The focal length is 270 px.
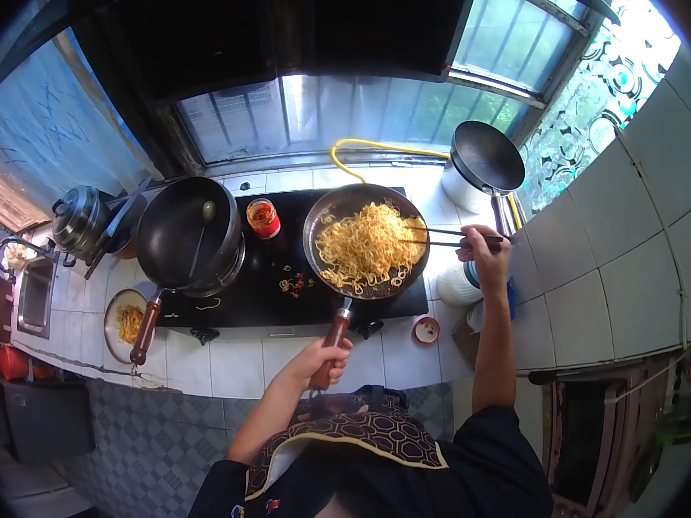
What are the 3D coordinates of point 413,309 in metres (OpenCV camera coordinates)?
(0.166, 0.121, 0.625)

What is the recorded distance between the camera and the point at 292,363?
0.401 meters

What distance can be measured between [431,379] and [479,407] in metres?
0.278

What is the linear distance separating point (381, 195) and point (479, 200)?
0.373 m

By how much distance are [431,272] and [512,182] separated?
383 millimetres

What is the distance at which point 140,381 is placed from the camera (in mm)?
550

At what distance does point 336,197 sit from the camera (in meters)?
0.636

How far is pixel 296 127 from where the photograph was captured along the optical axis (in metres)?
0.782

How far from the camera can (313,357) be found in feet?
1.327

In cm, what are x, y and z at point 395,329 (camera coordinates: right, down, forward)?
(12.7, 17.9, 65.4)

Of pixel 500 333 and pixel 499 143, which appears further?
pixel 499 143

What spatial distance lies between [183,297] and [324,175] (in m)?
0.547

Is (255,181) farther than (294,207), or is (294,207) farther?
(255,181)

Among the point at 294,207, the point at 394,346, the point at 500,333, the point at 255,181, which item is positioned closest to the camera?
the point at 500,333

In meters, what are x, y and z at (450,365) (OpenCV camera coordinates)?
(0.279, 0.280, 0.626)

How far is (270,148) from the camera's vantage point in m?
0.798

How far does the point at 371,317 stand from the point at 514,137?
0.797 metres

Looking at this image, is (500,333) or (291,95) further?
(291,95)

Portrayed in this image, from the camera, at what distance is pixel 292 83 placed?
24.95 inches

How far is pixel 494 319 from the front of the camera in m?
0.352

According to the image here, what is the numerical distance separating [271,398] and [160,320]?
1.306 feet

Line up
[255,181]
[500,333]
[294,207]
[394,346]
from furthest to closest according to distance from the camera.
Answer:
[255,181]
[294,207]
[394,346]
[500,333]

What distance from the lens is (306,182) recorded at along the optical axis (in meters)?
0.797
